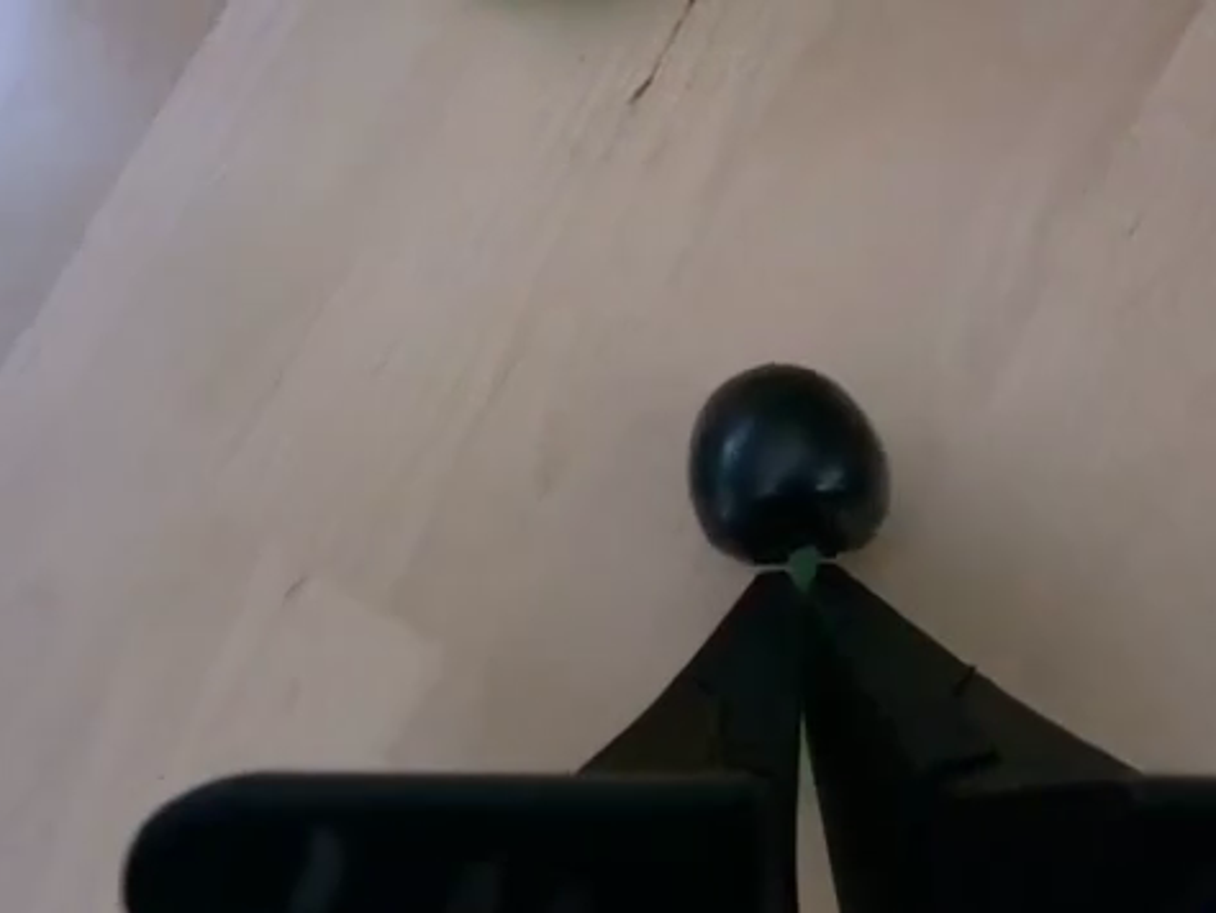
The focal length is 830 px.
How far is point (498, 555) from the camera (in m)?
0.118
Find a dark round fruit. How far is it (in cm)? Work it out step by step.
Position in the image: (788, 462)
Edge pixels: (719, 390), (845, 552)
Span in pixels = sqrt((845 - 719)**2 + (552 - 390)**2) = 205 px
Real span ~ 2.4 cm
Depth = focal length * real span / span in pixels = 830 * 2.4 / 205 = 9.7 cm
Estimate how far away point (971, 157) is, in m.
0.118
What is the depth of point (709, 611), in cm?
11.3
